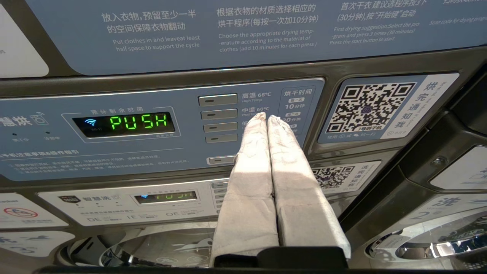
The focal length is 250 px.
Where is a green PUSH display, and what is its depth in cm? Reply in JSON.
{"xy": [139, 122], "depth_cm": 19.1}
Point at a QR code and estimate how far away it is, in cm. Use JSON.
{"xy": [371, 106], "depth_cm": 22.3}
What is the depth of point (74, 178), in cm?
24.6
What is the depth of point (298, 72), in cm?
17.5
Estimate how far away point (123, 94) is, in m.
0.168
